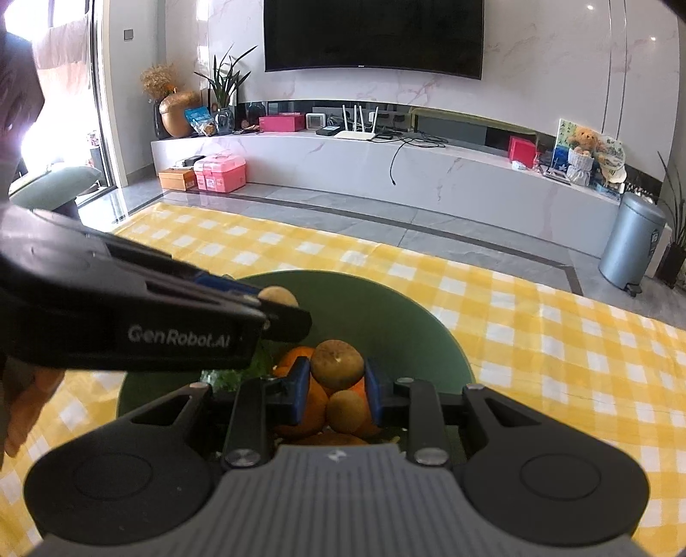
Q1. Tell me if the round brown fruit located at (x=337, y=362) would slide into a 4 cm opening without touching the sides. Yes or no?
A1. yes

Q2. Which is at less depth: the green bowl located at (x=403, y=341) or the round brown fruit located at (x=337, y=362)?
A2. the round brown fruit

